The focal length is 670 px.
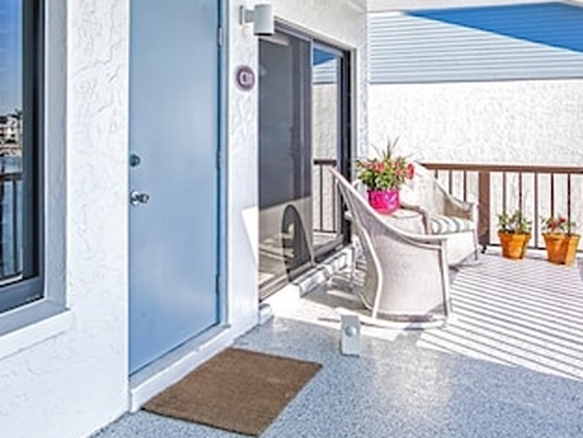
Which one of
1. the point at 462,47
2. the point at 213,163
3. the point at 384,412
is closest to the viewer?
the point at 384,412

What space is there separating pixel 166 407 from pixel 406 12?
568 cm

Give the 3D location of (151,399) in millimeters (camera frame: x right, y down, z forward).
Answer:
(-676, 864, 3240)

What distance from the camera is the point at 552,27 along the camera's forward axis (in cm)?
785

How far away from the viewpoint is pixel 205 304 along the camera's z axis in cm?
398

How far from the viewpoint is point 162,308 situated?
11.6 ft

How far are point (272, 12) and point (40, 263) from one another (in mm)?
2446

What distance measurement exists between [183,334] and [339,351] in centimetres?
95

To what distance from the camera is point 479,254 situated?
7.13 m

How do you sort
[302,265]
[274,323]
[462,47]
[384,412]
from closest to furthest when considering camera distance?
[384,412], [274,323], [302,265], [462,47]

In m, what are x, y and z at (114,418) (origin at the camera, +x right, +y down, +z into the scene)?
(-0.80, 0.89, 3.01)

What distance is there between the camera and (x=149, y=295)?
3403 millimetres

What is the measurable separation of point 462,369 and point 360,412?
873 mm

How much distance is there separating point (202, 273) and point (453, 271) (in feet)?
9.95

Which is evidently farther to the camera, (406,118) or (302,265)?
(406,118)

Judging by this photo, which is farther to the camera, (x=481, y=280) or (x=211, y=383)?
(x=481, y=280)

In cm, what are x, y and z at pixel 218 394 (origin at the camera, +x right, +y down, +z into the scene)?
(-37, 86, 337)

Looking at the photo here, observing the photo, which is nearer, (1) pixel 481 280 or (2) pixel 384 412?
(2) pixel 384 412

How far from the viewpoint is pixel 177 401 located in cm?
325

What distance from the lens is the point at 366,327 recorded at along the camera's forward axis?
15.2 ft

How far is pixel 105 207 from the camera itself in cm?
286

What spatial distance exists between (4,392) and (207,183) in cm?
184

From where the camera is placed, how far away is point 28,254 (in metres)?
2.61
